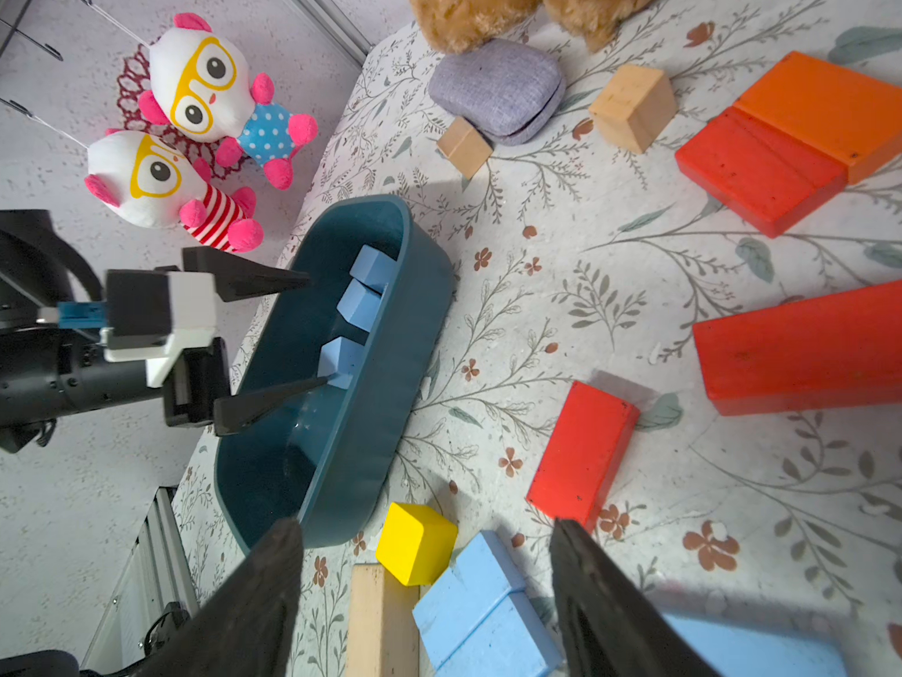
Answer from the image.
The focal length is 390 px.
Suppose another picture is butted against this photo's left edge. Is the dark teal tray seen at column 278, row 463 nearer that shared border than the opposite edge?
Yes.

Which way should a virtual pan shift the view, right or left, so that the dark teal tray seen at column 278, row 463 drifts toward the edge?
Right.

